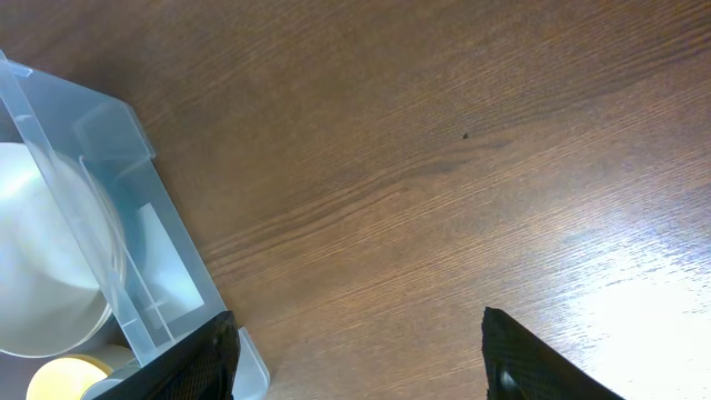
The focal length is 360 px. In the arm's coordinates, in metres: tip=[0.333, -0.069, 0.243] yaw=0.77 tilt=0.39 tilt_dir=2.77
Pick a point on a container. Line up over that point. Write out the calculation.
Container: at (72, 123)
Going straight down, the gripper lands at: (398, 217)
Error right in the picture ≈ -0.261 m
Error up in the picture ≈ 0.081 m
Picture right, in the arm's axes = (cos(yaw), sin(yaw)) = (cos(0.77), sin(0.77)) = (0.718, 0.696)
Picture up, in the arm's axes = (-sin(yaw), cos(yaw)) = (-0.696, 0.718)
Move = error right × picture right + error up × picture up = -0.261 × (0.718, 0.696) + 0.081 × (-0.696, 0.718) = (-0.244, -0.123) m
New position = tip + move = (0.333, -0.069) + (-0.244, -0.123) = (0.089, -0.192) m
Distance to move = √((-0.244)² + (-0.123)²) = 0.273 m
Lined up before the move (within 0.02 m)? 0.273 ≥ 0.02, so no
